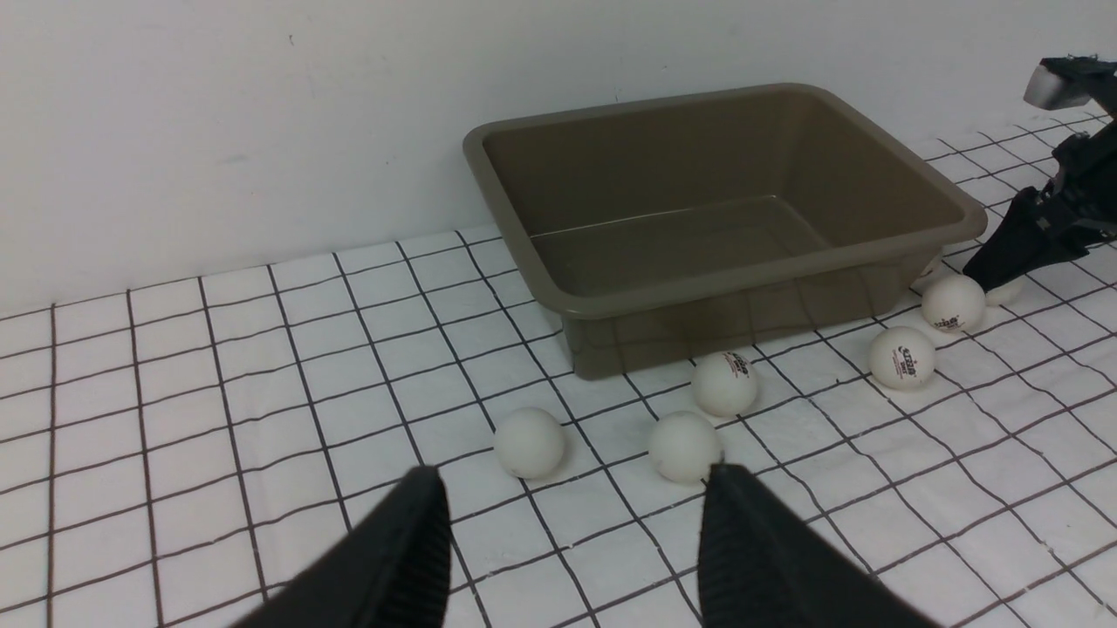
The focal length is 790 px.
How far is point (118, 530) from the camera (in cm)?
41.8
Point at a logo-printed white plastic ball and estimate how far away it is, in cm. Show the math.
Location: (952, 297)
Endpoints: (953, 275), (953, 331)
Span in pixels = 331 - 275 = 56 px
Real span: about 3.9 cm
Depth = focal length * real span / span in pixels = 790 * 3.9 / 56 = 55.0 cm
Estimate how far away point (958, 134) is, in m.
0.794
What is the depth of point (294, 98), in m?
0.529
